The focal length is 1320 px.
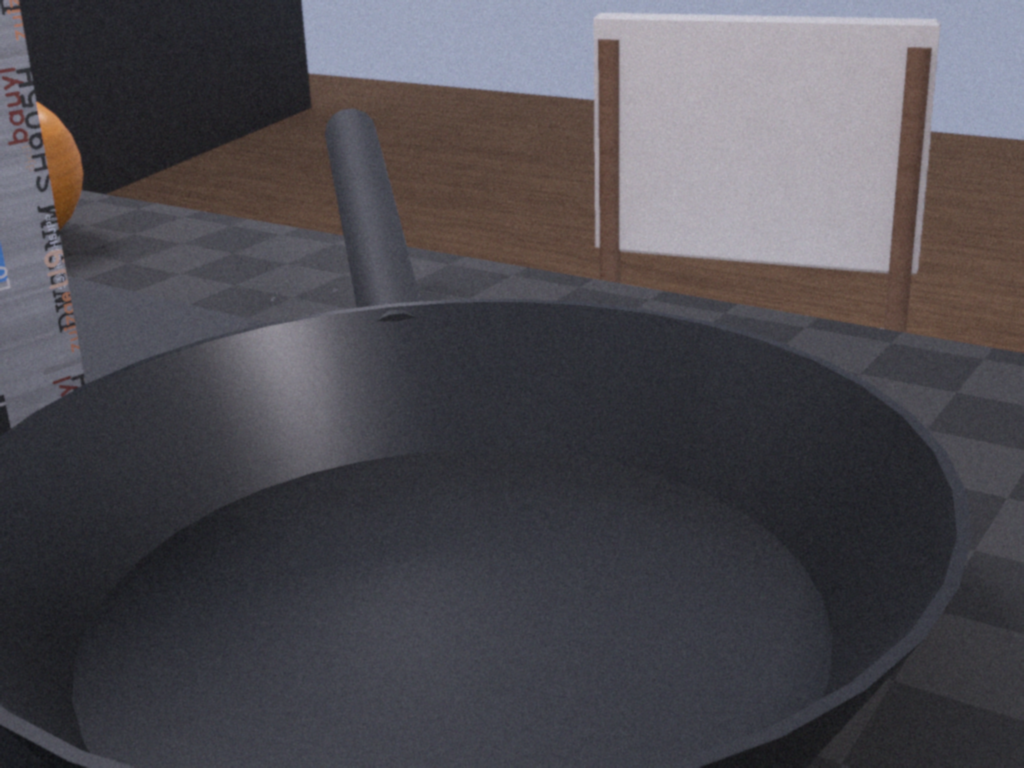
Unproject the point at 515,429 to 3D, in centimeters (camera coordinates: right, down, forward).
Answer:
(0.1, 1.4, 41.9)

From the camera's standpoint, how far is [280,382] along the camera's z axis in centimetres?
40.9

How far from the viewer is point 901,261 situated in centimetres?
164.3

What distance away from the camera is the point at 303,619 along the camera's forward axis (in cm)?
33.4

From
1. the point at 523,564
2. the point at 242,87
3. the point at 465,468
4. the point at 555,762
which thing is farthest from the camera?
the point at 242,87

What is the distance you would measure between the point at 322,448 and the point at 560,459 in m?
0.07

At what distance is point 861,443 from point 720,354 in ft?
0.20

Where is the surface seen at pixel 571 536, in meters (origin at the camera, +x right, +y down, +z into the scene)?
(0.017, 0.042, 0.368)

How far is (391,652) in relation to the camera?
319 millimetres

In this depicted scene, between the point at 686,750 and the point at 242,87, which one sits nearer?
the point at 686,750

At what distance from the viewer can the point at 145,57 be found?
4376 mm

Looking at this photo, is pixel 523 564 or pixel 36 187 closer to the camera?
pixel 523 564

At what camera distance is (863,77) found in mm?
1587

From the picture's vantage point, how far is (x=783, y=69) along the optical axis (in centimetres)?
161.7

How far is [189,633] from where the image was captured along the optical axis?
0.33 meters

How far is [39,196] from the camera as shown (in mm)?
421

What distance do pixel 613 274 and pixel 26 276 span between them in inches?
55.26

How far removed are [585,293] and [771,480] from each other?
8.27 inches

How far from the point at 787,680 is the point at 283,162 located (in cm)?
444.2

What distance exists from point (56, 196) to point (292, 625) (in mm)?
364

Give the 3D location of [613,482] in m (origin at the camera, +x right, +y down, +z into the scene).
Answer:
(0.030, 0.029, 0.396)

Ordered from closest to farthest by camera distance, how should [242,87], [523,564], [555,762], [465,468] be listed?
1. [555,762]
2. [523,564]
3. [465,468]
4. [242,87]
